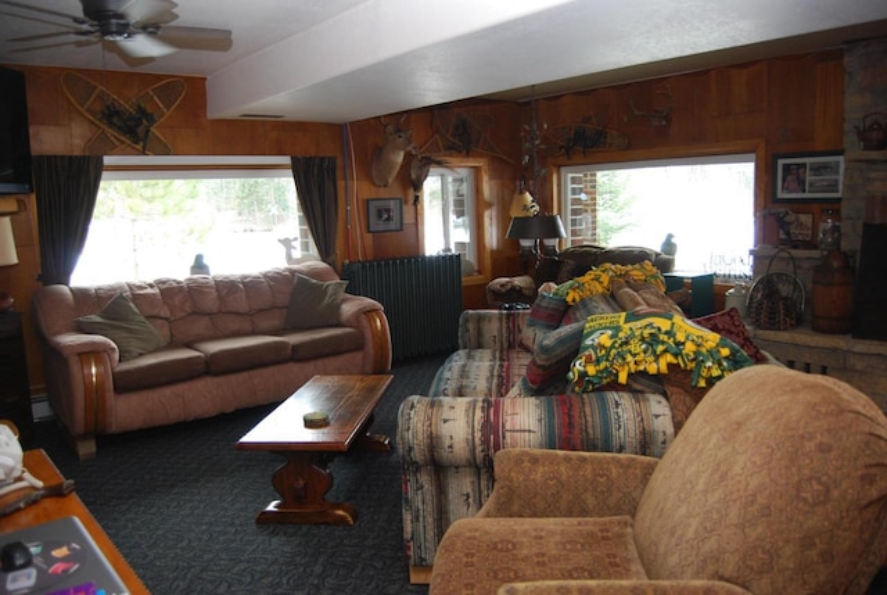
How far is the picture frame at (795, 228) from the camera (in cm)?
553.1
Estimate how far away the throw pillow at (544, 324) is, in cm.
414.1
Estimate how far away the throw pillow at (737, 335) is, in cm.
292.4
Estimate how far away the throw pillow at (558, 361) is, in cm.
278.3
